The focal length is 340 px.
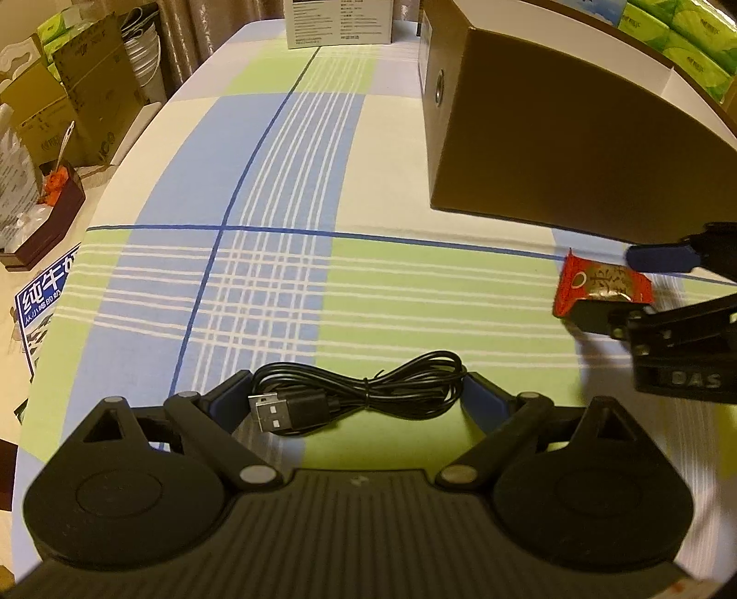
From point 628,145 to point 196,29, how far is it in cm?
151.3

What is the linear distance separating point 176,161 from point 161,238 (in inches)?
3.27

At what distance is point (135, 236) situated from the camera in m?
0.203

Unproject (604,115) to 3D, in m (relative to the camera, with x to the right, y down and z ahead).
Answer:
(0.127, -0.092, 0.126)

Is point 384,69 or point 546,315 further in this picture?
point 384,69

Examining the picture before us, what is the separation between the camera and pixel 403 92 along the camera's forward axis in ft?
0.951

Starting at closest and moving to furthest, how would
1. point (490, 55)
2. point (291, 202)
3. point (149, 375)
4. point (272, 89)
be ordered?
point (490, 55) → point (149, 375) → point (291, 202) → point (272, 89)

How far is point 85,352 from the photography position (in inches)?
6.33

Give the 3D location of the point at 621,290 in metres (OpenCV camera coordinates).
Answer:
(0.152, -0.001, 0.157)

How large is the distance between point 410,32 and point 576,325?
1.485 ft

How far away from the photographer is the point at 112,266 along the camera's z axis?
191 millimetres

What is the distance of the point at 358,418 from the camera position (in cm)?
15.1

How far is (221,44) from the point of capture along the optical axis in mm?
1055

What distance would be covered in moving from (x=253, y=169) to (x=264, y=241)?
0.229 ft

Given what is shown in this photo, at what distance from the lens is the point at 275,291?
0.185 metres

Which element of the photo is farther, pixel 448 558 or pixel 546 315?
pixel 546 315

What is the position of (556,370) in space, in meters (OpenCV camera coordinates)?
(0.108, 0.043, 0.163)

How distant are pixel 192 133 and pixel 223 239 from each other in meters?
0.139

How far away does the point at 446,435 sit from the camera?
147 millimetres

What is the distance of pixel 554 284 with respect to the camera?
19.0 cm

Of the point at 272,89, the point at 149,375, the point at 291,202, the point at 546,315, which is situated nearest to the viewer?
the point at 149,375

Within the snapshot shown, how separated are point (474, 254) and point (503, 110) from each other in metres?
0.088
